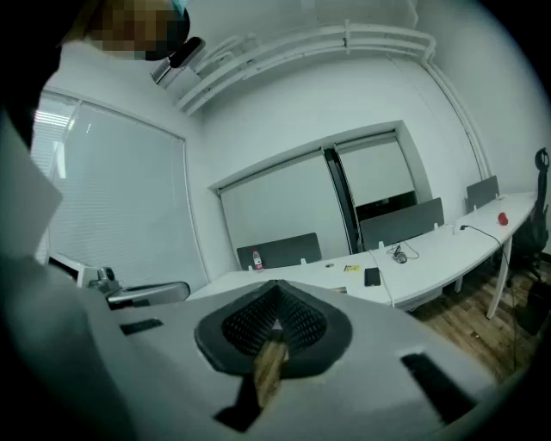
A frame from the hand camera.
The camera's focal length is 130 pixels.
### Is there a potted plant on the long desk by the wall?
No, there is no potted plant on the desk.

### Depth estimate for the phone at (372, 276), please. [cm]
55.4 cm.

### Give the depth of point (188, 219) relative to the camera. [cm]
118.8 cm.

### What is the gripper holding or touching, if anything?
A light brown, wood-like piece

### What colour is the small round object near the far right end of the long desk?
Red

